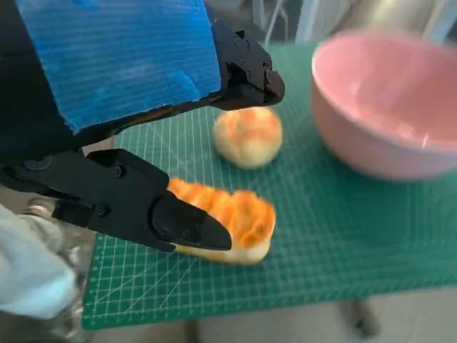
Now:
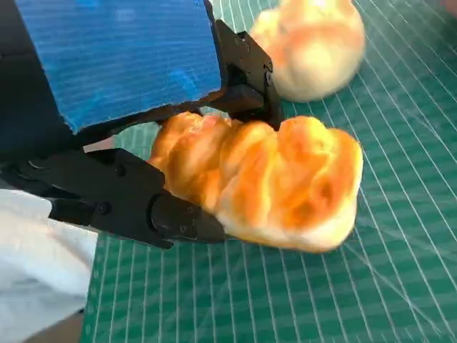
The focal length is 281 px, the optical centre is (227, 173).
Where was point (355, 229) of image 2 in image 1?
[264, 251]
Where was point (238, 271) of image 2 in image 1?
[195, 273]
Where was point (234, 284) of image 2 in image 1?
[192, 280]
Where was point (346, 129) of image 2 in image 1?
[265, 192]
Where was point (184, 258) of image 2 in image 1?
[158, 262]
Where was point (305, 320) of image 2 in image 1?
[233, 300]
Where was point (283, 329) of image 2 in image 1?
[221, 305]
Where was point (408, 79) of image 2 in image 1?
[301, 167]
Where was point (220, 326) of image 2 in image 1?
[182, 304]
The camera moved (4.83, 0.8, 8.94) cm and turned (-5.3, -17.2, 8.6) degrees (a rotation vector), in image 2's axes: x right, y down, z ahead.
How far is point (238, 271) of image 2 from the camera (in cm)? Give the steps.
Match in image 1: (195, 273)
Lens distortion: small
Corrected for the turn = (195, 273) rotated by (5.3, 17.2, -8.6) degrees = (293, 243)
Parallax in x = 293 − 238 = 55 px
Pixels from centre = 293 − 227 = 66 px
Depth = (focal length × move right − pixels from centre × move ahead) / parallax = (281 × 4.83 − 66 × 8.94) / 55 = (1357.23 − 590.04) / 55 = 767.19 / 55 = 13.9 cm
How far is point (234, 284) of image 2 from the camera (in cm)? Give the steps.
Match in image 1: (192, 280)
Lens distortion: small
Corrected for the turn = (192, 280) rotated by (5.3, 17.2, -8.6) degrees = (291, 250)
Parallax in x = 291 − 234 = 57 px
Pixels from centre = 291 − 227 = 64 px
Depth = (focal length × move right − pixels from centre × move ahead) / parallax = (281 × 4.83 − 64 × 8.94) / 57 = (1357.23 − 572.16) / 57 = 785.07 / 57 = 13.8 cm
